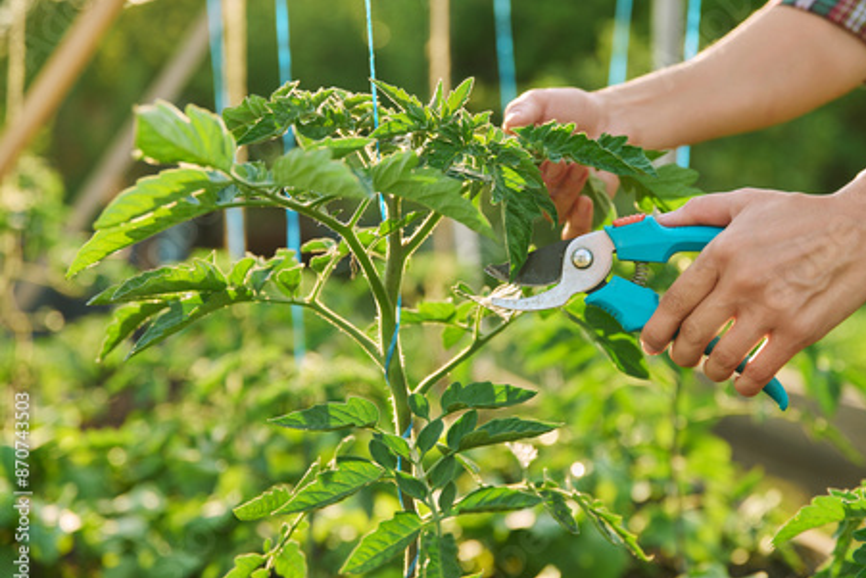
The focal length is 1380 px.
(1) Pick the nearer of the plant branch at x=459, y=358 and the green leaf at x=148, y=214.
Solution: The green leaf
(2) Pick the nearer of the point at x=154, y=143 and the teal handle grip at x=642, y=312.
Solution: The point at x=154, y=143
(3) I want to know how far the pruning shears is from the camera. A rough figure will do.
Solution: Approx. 880 mm
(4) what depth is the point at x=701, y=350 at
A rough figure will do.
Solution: Approx. 892 mm
